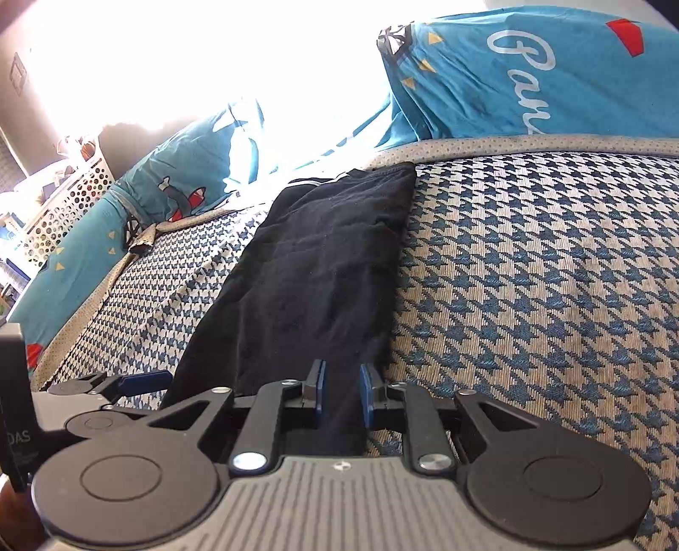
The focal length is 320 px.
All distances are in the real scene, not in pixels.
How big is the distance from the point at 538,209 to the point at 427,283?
0.422ft

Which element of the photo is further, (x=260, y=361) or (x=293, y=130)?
(x=293, y=130)

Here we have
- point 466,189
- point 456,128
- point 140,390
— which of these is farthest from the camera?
point 456,128

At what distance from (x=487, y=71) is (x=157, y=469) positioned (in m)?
0.436

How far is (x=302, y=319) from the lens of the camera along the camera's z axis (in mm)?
263

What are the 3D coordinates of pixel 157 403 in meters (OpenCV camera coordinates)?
(-0.199, 0.118, 0.287)

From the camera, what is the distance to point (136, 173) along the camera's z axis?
60.1 centimetres

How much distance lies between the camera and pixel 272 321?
0.901 feet

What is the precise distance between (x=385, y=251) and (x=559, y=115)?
0.293 metres

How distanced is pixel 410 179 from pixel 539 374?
23.0 cm

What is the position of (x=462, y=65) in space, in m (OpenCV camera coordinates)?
(0.146, -0.277, 0.288)

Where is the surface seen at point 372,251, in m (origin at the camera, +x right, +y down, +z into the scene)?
(0.025, -0.034, 0.254)

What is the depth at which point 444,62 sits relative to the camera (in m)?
0.294

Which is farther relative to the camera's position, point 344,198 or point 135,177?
point 135,177

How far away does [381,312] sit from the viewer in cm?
23.5

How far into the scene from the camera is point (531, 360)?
173mm

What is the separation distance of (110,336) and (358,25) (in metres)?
0.621

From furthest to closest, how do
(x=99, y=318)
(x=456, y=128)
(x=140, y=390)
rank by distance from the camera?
1. (x=99, y=318)
2. (x=456, y=128)
3. (x=140, y=390)

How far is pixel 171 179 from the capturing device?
0.575 meters

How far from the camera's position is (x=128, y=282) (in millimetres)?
537

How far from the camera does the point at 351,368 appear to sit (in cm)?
22.1

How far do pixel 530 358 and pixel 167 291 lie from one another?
475 millimetres

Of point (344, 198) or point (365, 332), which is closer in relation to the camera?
point (365, 332)
